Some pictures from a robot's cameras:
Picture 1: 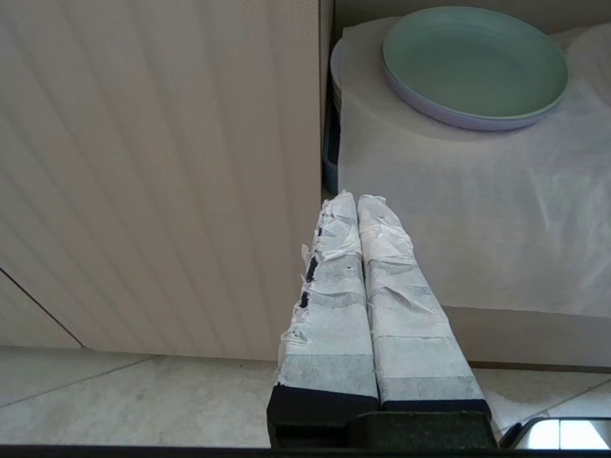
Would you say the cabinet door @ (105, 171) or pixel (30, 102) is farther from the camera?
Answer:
The cabinet door @ (105, 171).
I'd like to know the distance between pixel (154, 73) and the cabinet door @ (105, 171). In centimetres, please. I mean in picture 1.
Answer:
About 12.1 cm.
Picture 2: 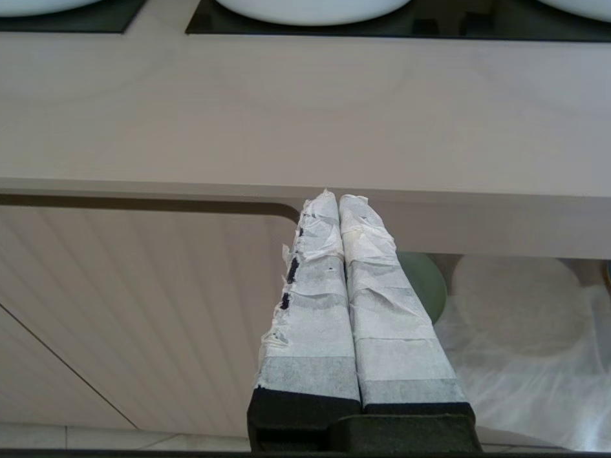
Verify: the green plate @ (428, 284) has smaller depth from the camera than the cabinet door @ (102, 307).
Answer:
Nope.
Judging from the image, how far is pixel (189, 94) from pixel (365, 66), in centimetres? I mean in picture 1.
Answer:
About 21.6 cm.
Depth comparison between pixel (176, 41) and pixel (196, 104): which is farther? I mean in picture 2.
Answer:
Pixel (176, 41).
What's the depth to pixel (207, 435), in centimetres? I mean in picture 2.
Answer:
About 102.0 cm.
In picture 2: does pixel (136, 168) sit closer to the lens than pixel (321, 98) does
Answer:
Yep.
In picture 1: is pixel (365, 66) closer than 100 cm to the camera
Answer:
Yep.
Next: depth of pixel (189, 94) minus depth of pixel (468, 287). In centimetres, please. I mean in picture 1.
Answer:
About -15.4 cm.
